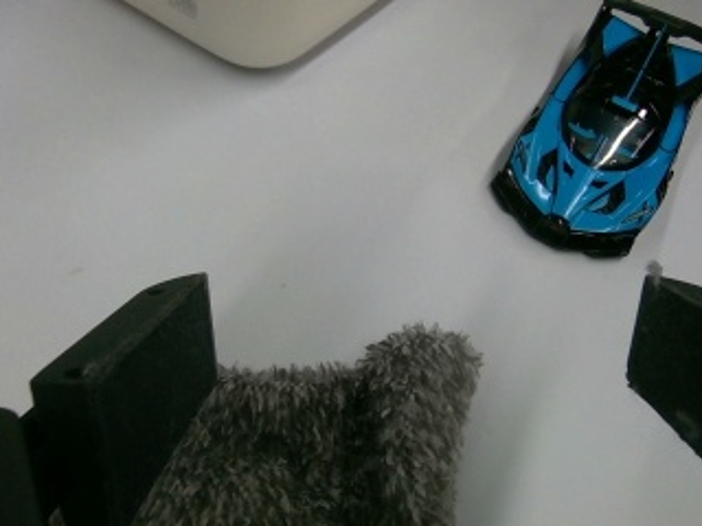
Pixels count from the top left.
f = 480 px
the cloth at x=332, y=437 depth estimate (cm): 12.7
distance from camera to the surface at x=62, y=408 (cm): 6.2
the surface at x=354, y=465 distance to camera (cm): 12.6
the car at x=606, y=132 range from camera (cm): 20.6
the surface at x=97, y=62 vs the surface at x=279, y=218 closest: surface at x=279, y=218
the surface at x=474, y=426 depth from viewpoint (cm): 16.8
